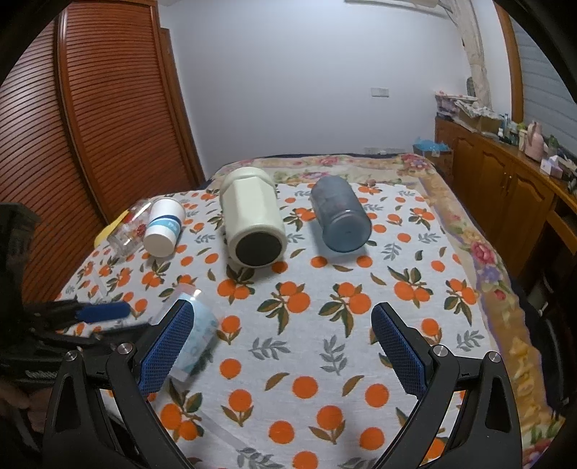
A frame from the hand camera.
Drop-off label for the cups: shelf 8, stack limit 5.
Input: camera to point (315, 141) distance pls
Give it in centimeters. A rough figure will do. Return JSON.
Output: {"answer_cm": 204}
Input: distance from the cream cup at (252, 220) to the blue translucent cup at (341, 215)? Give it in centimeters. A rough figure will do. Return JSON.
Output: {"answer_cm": 10}
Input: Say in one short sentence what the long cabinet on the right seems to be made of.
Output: The cabinet seems to be made of wood.
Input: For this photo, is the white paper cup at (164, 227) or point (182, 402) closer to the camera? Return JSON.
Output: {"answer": "point (182, 402)"}
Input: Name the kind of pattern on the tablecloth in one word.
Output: Floral
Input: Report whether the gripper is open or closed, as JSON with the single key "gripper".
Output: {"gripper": "open"}
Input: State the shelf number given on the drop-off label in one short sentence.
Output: The cups should go on shelf 8.
